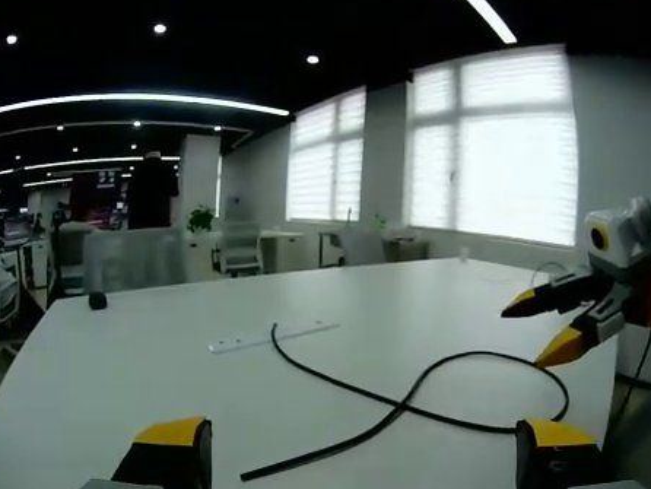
How far from the camera would you say the spot at pixel <203, 342> is (mm)? Answer in JSON.
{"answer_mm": 560}
what is the distance from camera to the spot at pixel <292, 114> minus the distance to the spot at pixel <597, 372>
In mm, please. Answer in JSON.
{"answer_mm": 4595}
How far away from the viewer does the spot at pixel <205, 129> sit (mm)? Answer in JSON.
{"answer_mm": 5429}
I'd like the distance from the camera to the spot at pixel <508, 406>. In mm, please. Answer in JSON.
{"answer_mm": 332}
Estimate the camera's range to the spot at pixel <231, 289>. In mm, please. Answer in JSON.
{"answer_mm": 990}
Looking at this photo, what's the depth of the spot at pixel <313, 105> (mm)? Answer in JSON.
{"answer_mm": 4503}
